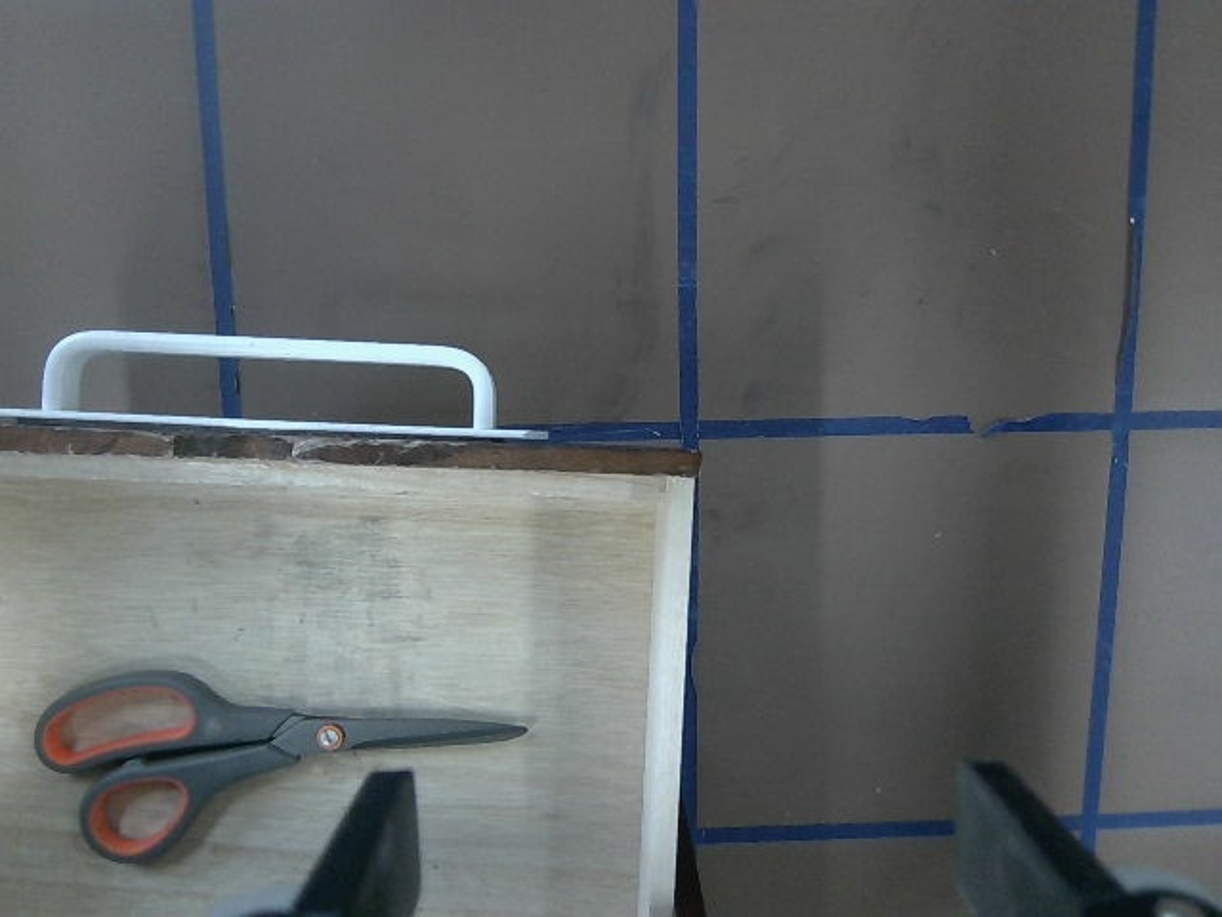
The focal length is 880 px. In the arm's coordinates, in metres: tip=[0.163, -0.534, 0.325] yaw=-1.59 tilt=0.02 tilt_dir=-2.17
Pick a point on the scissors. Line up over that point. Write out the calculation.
Scissors: pixel (138, 717)
Spot straight below the gripper: (638, 547)
Error right in the image ≈ -0.208 m
Error up in the image ≈ -0.066 m
Image right, in the arm's axes = (cos(yaw), sin(yaw)) = (cos(-1.59), sin(-1.59)) = (-0.019, -1.000)
Image up, in the arm's axes = (-sin(yaw), cos(yaw)) = (1.000, -0.019)
Move = error right · image right + error up · image up = -0.208 · (-0.019, -1.000) + (-0.066) · (1.000, -0.019) = (-0.062, 0.209) m
Goal = tip + move = (0.163, -0.534) + (-0.062, 0.209) = (0.101, -0.325) m
Distance to move = √((-0.062)² + 0.209²) = 0.218 m
Already lined up (within 0.02 m)? 0.218 ≥ 0.02, so no
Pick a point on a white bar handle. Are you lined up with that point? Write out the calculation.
White bar handle: pixel (79, 348)
Spot straight below the gripper: (638, 547)
Error right in the image ≈ -0.208 m
Error up in the image ≈ 0.085 m
Image right, in the arm's axes = (cos(yaw), sin(yaw)) = (cos(-1.59), sin(-1.59)) = (-0.019, -1.000)
Image up, in the arm's axes = (-sin(yaw), cos(yaw)) = (1.000, -0.019)
Move = error right · image right + error up · image up = -0.208 · (-0.019, -1.000) + 0.085 · (1.000, -0.019) = (0.089, 0.206) m
Goal = tip + move = (0.163, -0.534) + (0.089, 0.206) = (0.252, -0.328) m
Distance to move = √(0.089² + 0.206²) = 0.224 m
Lined up (within 0.02 m)? 0.224 ≥ 0.02, so no
